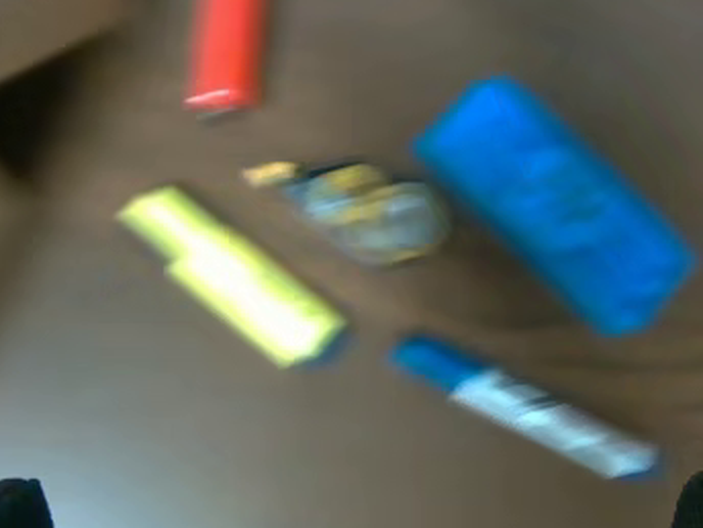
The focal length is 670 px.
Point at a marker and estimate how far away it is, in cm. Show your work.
Position in the image: (503, 398)
Edge pixels: (398, 346), (650, 472)
Size in pixels = √((650 − 398)² + (472 − 346)²) = 282 px
Physical size ≈ 14.6 cm
Depth = focal length × physical size / size in pixels = 670 × 14.6 / 282 = 34.7 cm
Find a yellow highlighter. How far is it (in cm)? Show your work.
Position in the image: (221, 267)
Edge pixels: (137, 198), (324, 353)
Size in pixels = √((324 − 137)² + (353 − 198)²) = 243 px
Physical size ≈ 11.5 cm
Depth = focal length × physical size / size in pixels = 670 × 11.5 / 243 = 31.7 cm
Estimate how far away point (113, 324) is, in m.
0.316
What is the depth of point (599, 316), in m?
0.338
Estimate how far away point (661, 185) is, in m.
0.371
